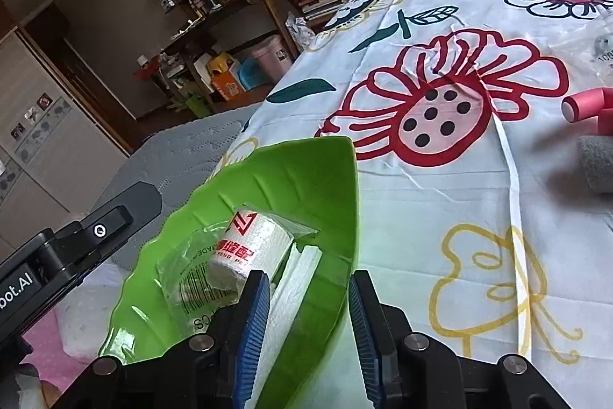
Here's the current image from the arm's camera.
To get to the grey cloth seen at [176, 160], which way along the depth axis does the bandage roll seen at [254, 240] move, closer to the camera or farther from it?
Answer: farther
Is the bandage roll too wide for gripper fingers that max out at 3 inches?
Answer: no
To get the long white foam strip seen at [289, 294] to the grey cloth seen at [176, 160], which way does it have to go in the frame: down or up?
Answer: up
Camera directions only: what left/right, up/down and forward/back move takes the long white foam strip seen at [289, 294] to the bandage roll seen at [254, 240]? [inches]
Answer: left: 0.7 inches, then up: 1.1 inches, then forward: 0.2 inches
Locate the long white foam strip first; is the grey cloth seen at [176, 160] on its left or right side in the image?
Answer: left
